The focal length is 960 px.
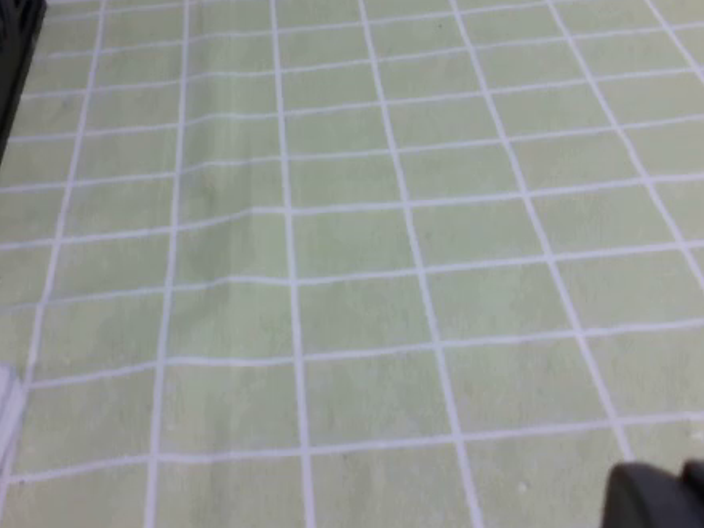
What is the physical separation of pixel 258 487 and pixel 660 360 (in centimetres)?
12.1

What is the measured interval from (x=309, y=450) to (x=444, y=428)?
38 millimetres

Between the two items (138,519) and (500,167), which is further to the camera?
(500,167)

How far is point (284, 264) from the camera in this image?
0.32 meters

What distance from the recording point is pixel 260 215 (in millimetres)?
336

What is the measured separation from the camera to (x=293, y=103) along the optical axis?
38.6 cm

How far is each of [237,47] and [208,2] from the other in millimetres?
43

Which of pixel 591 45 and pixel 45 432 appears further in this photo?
pixel 591 45

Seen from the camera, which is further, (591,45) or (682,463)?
(591,45)

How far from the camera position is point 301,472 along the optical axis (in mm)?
260

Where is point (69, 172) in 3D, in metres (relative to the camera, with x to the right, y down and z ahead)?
(-0.106, -0.035, 0.356)

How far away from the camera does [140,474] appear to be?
25.9 centimetres

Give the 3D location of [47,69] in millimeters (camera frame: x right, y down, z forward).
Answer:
(-131, -84, 408)

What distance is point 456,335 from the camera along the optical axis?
0.967 ft

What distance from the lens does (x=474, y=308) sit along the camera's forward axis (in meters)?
0.30

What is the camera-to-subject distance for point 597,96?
15.07 inches

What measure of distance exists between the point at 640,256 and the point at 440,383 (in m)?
0.08

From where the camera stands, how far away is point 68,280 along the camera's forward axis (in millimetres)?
313

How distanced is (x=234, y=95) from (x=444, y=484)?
0.20 m

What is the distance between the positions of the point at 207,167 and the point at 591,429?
0.17 metres

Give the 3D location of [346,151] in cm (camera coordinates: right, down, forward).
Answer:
(-0.2, -4.2, 36.2)
